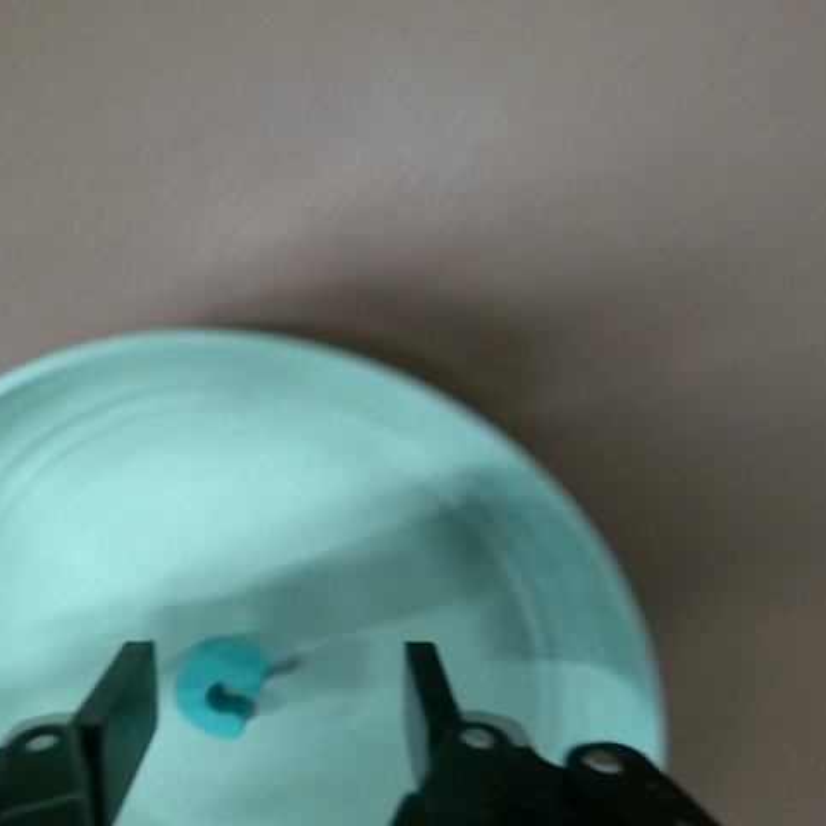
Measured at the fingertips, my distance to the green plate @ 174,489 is 5 centimetres.
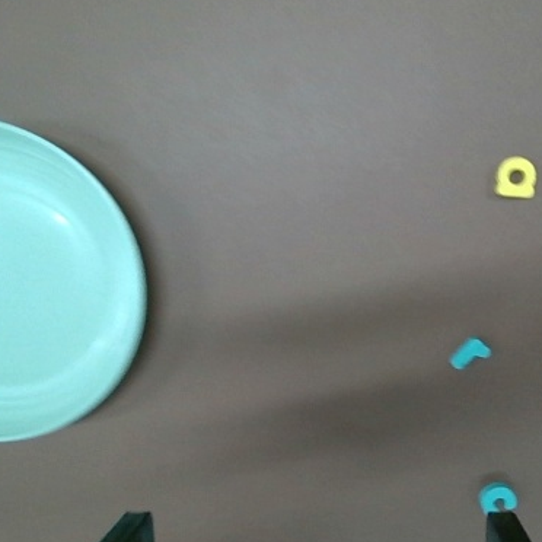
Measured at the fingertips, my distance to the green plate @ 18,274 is 29 centimetres.
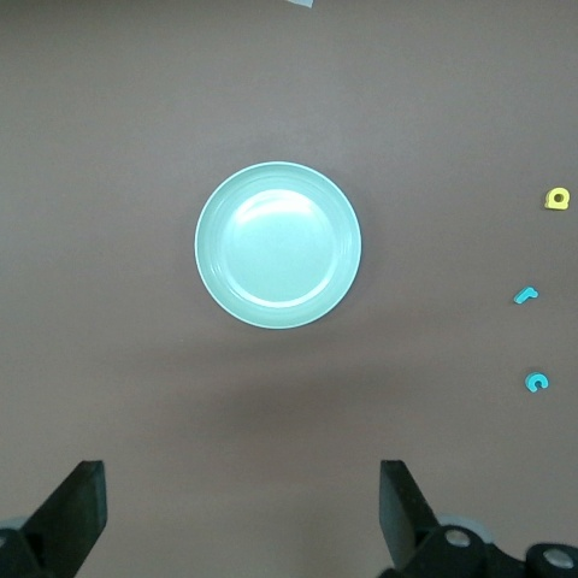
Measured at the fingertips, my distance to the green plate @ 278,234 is 43 centimetres.
